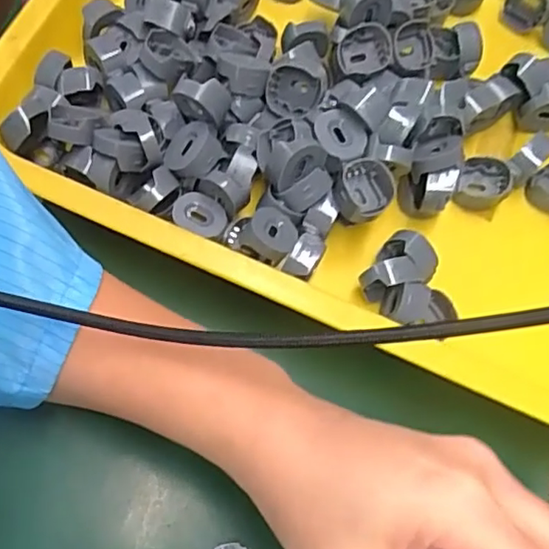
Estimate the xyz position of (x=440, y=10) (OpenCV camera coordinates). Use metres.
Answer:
(0.090, -0.149, 0.415)

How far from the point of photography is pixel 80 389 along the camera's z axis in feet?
0.749

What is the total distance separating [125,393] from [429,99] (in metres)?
0.217

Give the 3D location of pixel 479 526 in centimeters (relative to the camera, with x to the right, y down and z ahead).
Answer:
(5.9, 7.8, 17.8)

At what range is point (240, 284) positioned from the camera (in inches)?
11.01

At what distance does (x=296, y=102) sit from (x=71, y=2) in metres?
0.139

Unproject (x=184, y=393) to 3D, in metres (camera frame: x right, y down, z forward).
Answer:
(-0.036, 0.047, 0.214)

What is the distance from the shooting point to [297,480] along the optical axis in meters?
0.199

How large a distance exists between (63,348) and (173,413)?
0.169 feet

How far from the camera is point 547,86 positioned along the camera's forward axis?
38.0cm

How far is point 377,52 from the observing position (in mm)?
365

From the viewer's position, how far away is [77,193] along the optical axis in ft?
0.926

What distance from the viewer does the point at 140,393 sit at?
217 millimetres

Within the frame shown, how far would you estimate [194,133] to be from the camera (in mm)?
312

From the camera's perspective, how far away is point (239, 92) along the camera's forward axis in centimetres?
32.6
